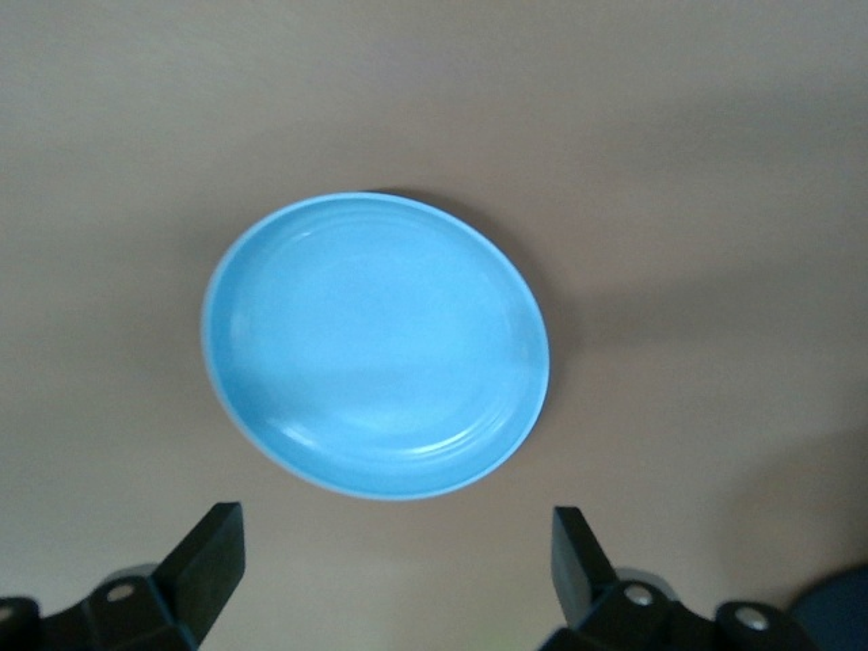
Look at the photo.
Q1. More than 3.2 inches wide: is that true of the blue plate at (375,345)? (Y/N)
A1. Y.

